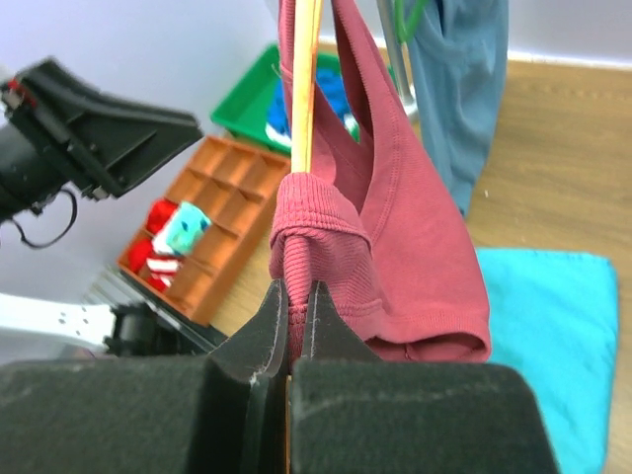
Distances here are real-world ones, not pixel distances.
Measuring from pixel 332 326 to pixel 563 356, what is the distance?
0.48m

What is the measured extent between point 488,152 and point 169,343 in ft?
2.06

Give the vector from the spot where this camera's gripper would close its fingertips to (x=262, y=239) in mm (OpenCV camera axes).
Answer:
(-103, -19, 599)

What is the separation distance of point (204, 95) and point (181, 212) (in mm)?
339

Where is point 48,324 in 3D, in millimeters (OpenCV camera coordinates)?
(-375, 118, 532)

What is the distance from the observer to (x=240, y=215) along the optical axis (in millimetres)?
787

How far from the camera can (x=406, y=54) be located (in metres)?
0.81

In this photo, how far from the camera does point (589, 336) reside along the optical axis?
46.4 cm

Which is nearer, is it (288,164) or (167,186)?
(288,164)

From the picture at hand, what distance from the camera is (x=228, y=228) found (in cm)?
74.6

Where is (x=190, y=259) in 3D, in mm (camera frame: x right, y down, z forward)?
(-244, 38, 736)

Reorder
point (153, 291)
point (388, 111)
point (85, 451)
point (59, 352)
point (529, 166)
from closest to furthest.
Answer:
point (85, 451), point (388, 111), point (529, 166), point (153, 291), point (59, 352)

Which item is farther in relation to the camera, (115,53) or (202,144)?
(202,144)

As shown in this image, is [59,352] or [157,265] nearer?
[157,265]

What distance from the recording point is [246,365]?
73 millimetres

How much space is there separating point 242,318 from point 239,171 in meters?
0.31

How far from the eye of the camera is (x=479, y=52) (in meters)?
0.44

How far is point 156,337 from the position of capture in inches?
25.54

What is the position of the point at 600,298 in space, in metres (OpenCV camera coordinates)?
(0.349, 0.074, 0.473)

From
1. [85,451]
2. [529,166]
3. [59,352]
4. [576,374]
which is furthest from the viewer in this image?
[59,352]

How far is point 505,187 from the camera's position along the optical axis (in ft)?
2.03

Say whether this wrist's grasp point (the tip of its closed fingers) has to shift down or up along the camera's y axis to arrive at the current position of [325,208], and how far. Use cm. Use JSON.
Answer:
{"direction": "up", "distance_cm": 3.0}

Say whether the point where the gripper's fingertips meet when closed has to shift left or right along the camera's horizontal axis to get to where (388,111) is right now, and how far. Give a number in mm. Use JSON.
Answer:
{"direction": "right", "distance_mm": 43}

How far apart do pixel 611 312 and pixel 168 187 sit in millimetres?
803

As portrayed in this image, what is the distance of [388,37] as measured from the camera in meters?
0.61

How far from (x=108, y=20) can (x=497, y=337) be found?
0.84 metres

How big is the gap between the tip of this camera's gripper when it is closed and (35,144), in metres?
0.24
